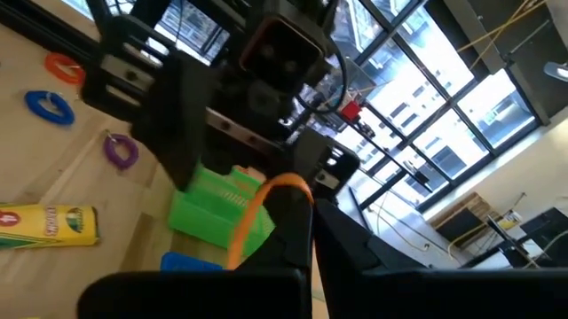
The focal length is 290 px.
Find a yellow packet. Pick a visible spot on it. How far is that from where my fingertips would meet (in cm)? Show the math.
Where the fingertips would meet: pixel (317, 207), depth ≈ 10.9 cm
Yellow packet: pixel (49, 224), depth ≈ 24.7 cm
Ahead = object depth - fingertip depth = 24.7 - 10.9 = 13.8 cm
Right of the fingertips ≈ -22.0 cm
Down from the fingertips ≈ 3.9 cm
Straight-line distance = sqrt(ahead^2 + right^2 + down^2) = sqrt(13.8^2 + (-22.0)^2 + 3.9^2) = 26.3 cm
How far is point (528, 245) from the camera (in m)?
2.674
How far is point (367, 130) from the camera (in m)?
2.697
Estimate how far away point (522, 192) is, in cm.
447.1
